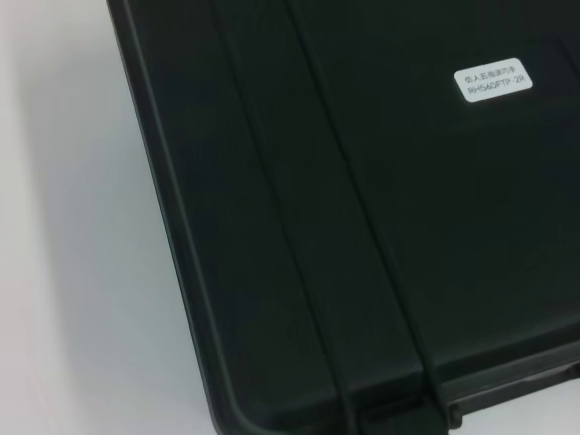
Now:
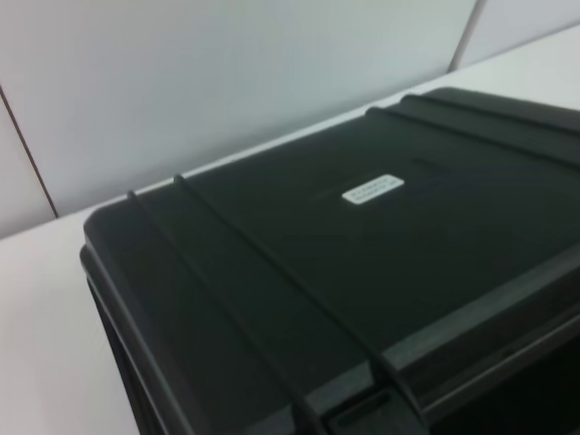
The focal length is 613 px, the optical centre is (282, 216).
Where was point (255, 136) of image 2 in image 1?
out of view
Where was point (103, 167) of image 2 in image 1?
out of view
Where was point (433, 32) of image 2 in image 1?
out of view
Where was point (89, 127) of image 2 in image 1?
out of view
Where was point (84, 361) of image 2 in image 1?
[103, 120]
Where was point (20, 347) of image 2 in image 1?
[28, 90]
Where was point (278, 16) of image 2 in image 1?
out of view
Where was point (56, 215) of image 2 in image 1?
out of view
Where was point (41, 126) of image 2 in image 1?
out of view
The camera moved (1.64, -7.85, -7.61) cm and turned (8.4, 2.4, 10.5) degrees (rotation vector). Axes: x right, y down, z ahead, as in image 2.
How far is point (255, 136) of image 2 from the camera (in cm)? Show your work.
In image 1: out of view, so can't triangulate
Depth by eye ≈ 53.4 cm
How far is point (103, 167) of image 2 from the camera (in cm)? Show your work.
In image 1: out of view, so can't triangulate
Depth by eye ≈ 47.0 cm
